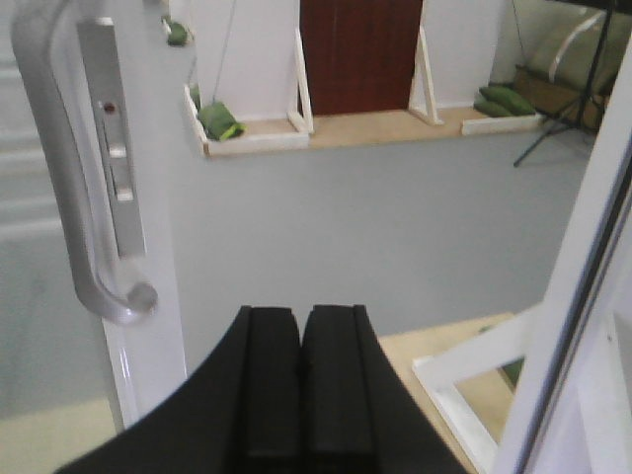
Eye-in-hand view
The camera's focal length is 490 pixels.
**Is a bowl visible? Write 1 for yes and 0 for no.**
0

**Checking: how far is the narrow lock plate from my camera right now in m?**
The depth is 0.43 m.

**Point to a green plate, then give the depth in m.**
The camera can't see the green plate from here.

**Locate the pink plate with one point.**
I can't spot any pink plate.

